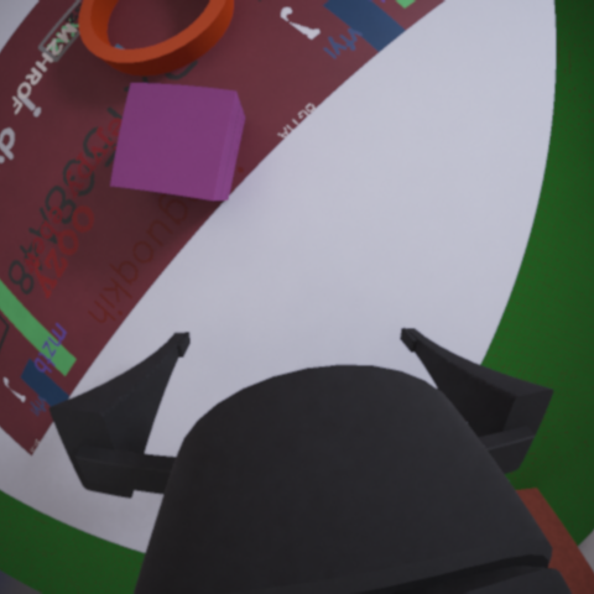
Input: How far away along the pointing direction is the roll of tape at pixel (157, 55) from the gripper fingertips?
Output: about 2.0 centimetres
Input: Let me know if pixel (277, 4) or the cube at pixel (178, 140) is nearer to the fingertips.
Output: the cube at pixel (178, 140)
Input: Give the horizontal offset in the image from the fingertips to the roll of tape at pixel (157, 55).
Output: left 7.3 centimetres
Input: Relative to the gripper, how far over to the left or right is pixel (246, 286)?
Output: left 2.8 centimetres
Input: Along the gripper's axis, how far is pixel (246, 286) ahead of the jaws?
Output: about 4.3 centimetres
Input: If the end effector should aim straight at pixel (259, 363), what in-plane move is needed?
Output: left 2.1 centimetres / down 3.8 centimetres
